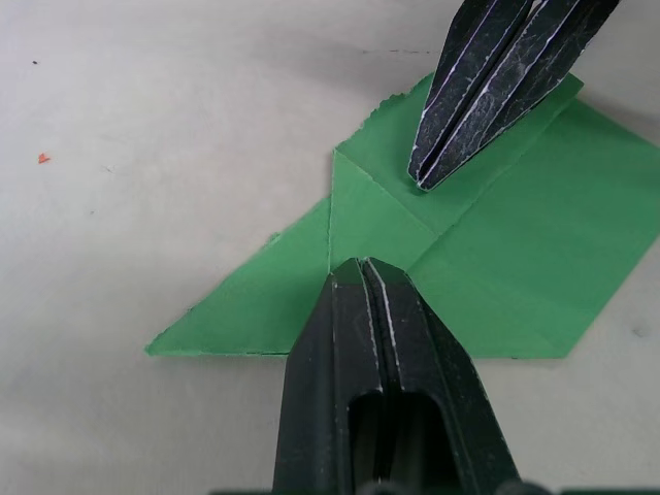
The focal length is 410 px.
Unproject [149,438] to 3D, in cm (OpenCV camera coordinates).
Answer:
(-4.2, 4.4, 9.3)

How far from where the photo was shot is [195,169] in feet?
0.418

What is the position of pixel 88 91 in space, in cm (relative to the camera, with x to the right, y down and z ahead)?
(-8.7, -5.6, 14.5)

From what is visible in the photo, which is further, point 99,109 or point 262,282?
point 99,109

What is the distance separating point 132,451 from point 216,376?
24 mm

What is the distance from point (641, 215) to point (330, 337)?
111 millimetres

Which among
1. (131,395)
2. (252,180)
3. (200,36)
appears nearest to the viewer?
(131,395)

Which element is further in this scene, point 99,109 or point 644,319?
point 99,109

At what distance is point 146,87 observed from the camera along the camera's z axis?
14.5 centimetres

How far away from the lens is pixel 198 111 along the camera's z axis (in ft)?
0.457

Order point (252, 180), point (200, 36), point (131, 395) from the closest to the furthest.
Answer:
point (131, 395) → point (252, 180) → point (200, 36)

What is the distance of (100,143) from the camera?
134 millimetres

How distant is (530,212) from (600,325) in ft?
0.116

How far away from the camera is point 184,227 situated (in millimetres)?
117

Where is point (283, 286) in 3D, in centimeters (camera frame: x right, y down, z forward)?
(-1.2, 1.0, 10.6)

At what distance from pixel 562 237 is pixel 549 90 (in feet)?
0.134

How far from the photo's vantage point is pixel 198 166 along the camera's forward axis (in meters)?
0.128

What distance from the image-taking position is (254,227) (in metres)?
0.116

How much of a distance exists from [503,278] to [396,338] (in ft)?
0.195

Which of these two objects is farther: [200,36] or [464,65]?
[200,36]

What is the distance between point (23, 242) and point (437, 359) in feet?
0.396

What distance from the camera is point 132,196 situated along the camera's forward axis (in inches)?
4.87

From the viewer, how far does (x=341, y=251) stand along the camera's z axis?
11.0 centimetres
